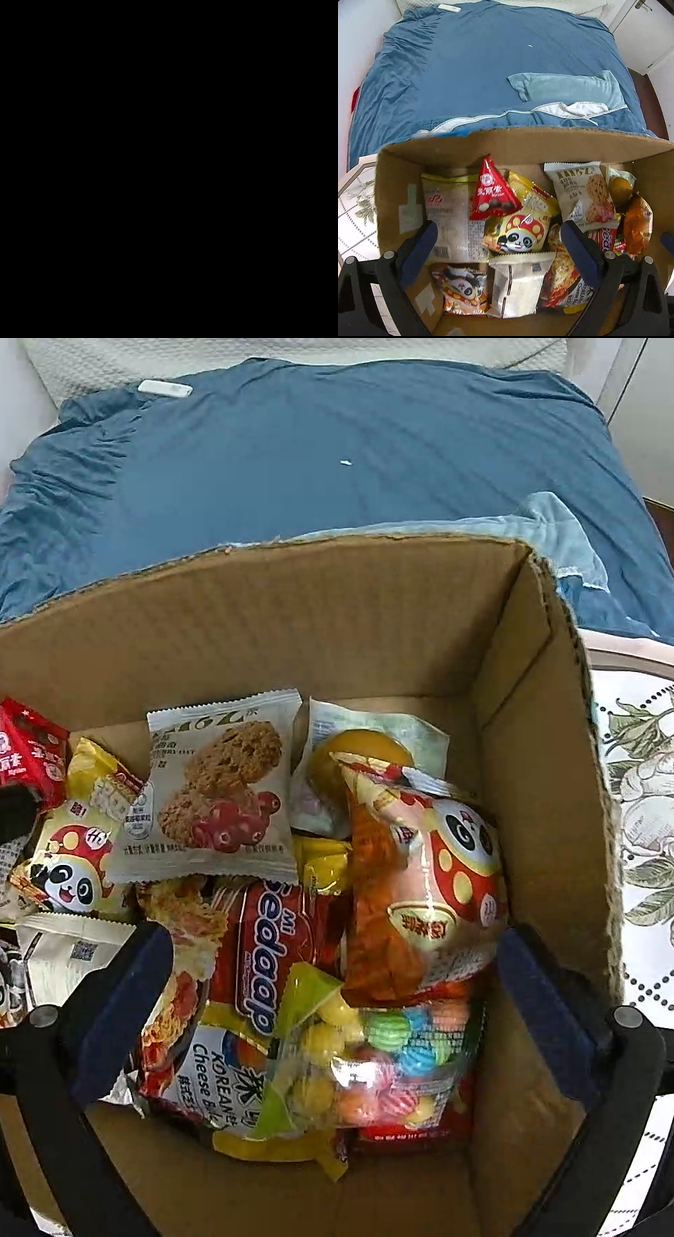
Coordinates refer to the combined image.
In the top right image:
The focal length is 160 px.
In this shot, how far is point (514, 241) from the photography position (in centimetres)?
16.8

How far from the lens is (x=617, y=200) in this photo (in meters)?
0.174

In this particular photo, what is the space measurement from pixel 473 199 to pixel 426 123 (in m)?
0.436

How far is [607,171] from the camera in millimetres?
188

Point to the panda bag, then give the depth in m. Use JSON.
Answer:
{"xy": [518, 232], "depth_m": 0.172}

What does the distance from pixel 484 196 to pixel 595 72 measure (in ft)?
2.637

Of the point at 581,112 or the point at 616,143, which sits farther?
the point at 581,112

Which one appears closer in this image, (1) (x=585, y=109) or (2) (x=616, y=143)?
(2) (x=616, y=143)

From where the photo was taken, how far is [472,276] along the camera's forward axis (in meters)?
0.158

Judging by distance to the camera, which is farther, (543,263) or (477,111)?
(477,111)

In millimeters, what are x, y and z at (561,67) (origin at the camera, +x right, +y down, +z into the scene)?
(252, -450, 582)

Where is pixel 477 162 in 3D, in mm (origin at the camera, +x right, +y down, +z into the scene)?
(-31, -6, 173)

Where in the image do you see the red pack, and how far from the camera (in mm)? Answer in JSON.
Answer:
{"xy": [493, 196], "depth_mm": 154}

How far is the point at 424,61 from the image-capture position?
1.793ft

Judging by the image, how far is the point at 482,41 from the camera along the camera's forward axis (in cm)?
57.7

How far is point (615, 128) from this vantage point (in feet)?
1.201

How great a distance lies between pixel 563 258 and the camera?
16.0cm

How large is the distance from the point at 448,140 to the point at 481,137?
0.082 feet

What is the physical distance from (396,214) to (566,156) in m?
0.184

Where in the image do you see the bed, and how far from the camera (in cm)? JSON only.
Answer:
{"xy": [484, 72], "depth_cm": 56.6}
